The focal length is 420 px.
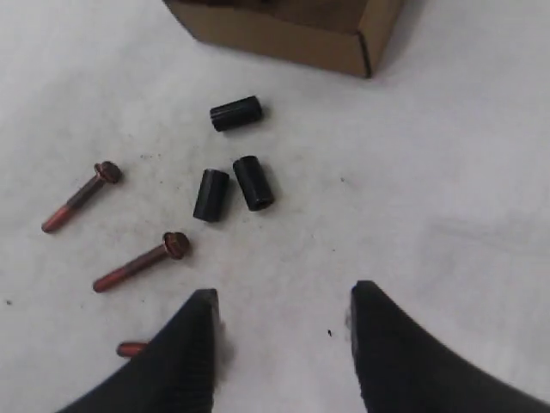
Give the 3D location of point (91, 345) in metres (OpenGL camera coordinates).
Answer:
(-0.126, -0.106, -0.286)

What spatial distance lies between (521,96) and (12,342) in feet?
1.23

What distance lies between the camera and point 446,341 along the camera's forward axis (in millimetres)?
221

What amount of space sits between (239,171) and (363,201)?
8.4 centimetres

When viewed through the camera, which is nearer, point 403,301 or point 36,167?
point 403,301

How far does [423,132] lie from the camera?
0.26 metres

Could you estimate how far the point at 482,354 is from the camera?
21.5 cm

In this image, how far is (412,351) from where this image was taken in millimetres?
82

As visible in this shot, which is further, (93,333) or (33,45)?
(33,45)

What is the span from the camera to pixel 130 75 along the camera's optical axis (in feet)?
1.17

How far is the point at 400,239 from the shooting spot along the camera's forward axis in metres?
0.25

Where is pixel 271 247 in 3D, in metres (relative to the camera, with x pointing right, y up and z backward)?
(-0.004, -0.038, -0.271)

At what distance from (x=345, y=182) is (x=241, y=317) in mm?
106

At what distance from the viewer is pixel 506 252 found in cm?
22.2

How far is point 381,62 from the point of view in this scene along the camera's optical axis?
284 mm

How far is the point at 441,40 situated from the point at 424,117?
0.181 feet

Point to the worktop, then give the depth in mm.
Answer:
(447, 171), 245 mm
